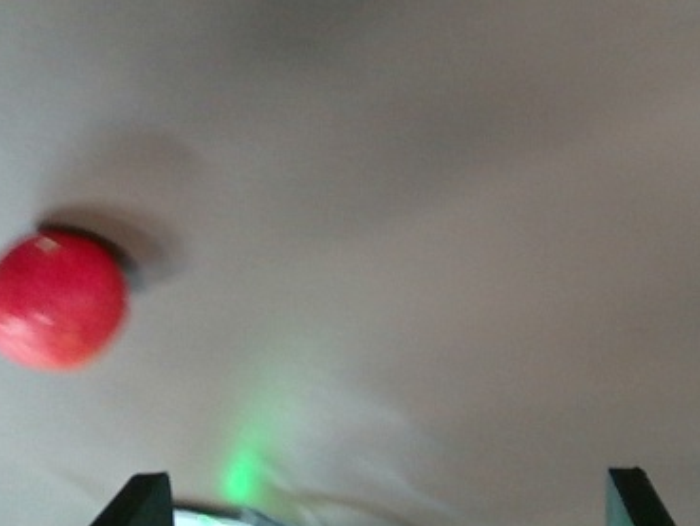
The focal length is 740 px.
**how far between the surface at (431,226) and the surface at (518,209)
(Unit: inches) Just the number.**
1.9

**Is it the surface at (334,426) or the surface at (518,209) that's closer to the camera?**
surface at (518,209)

**how far past the surface at (539,67) is the surface at (431,226), depth-wise
(Unit: inches) Just the number.**
3.8

**Could you estimate how far the surface at (266,114) is from the camera? (Unit: inches) Just the number.**
13.1

